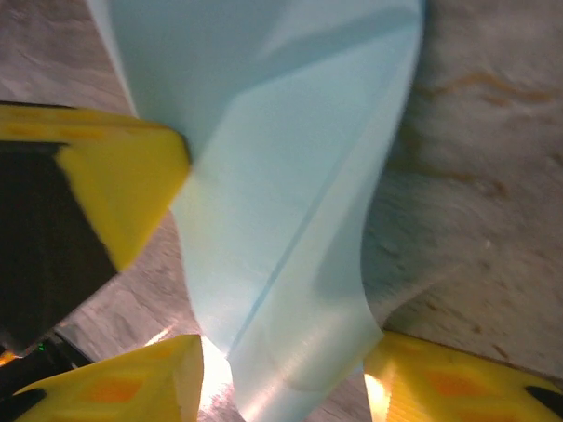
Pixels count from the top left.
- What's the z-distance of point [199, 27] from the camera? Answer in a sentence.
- Seen from the camera, point [199, 27] lies at a depth of 92 mm.
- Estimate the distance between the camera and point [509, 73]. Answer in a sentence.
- From the viewpoint of this photo, point [509, 73] is 55 mm away.
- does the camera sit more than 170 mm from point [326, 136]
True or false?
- False
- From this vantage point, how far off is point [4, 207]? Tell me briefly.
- Measured from the camera, point [4, 207] is 76 mm away.
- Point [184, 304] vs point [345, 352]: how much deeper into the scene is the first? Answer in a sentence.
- The offset in depth of point [184, 304] relative to point [345, 352] is 60 mm.
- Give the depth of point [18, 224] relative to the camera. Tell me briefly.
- Point [18, 224] has a depth from the camera of 78 mm.
